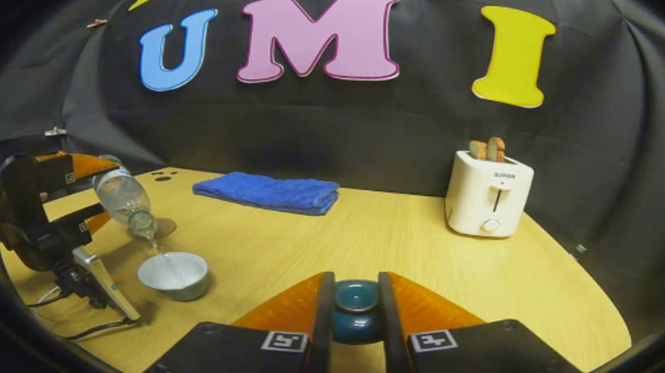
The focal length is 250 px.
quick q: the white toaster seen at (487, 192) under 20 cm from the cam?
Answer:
nope
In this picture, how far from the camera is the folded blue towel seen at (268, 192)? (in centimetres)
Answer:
55.4 cm
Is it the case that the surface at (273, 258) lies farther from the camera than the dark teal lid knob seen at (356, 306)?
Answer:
yep
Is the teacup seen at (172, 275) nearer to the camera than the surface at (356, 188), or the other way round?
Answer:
the teacup seen at (172, 275)
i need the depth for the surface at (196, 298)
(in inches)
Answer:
8.3 in
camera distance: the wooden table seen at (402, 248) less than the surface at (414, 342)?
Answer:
nope
